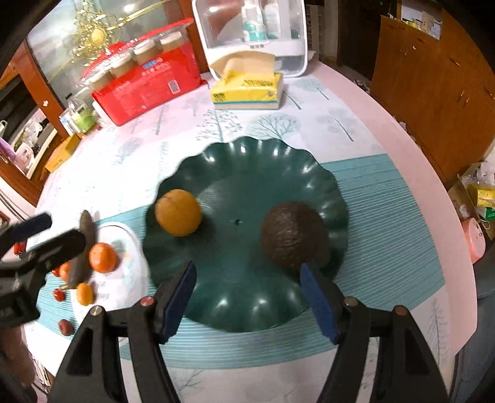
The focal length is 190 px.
To make the mandarin at (103, 257) bump the yellow-orange citrus by a sideways shove, should the shove go rightward or leftward, as the camera sees it?
rightward

To stop the mandarin at (103, 257) from being pushed sideways into the dark avocado, which side of the mandarin at (103, 257) should a stopper go on, right or left, as the camera sees it?
right

Scanning the photo from its left edge to its right, does the centre come after or before the white plate at (130, 248)?
after

In image terms, which way, right or left, should the gripper shift to go from the yellow-orange citrus over to the dark avocado?
right

